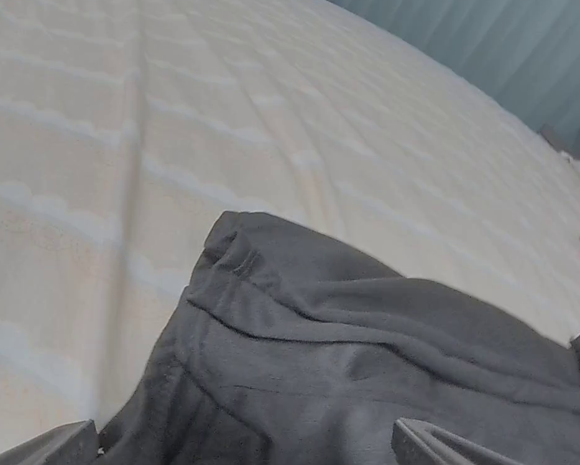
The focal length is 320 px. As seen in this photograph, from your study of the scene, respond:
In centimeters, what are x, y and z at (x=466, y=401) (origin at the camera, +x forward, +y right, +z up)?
(17.5, 11.3, -10.1)

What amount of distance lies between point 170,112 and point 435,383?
0.913ft

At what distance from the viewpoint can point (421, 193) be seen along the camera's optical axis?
341 millimetres

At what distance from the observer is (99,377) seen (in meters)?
0.116

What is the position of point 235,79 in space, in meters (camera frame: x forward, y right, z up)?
(0.329, -0.054, 0.164)

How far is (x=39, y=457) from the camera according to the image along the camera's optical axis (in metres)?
0.050

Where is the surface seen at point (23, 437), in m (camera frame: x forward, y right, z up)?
(0.086, -0.105, -0.081)

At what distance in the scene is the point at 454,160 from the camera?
1.487 ft

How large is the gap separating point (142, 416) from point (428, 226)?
28.6 cm

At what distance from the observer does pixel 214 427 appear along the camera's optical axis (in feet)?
0.388

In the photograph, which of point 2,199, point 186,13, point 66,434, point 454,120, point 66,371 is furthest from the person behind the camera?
point 454,120

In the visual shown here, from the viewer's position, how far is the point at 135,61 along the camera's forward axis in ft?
0.940

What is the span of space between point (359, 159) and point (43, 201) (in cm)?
27.8

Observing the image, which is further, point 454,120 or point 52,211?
point 454,120

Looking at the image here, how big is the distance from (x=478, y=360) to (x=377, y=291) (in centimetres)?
8.9

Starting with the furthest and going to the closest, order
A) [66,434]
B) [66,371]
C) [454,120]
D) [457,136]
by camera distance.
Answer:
[454,120]
[457,136]
[66,371]
[66,434]

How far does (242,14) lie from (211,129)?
402 mm

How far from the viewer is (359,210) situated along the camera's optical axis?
0.272 metres

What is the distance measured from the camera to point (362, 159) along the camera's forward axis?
12.94 inches

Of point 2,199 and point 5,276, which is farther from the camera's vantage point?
point 2,199

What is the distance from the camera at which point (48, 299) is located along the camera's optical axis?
12.6 cm

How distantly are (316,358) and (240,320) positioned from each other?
41mm

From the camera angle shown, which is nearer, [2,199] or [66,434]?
[66,434]
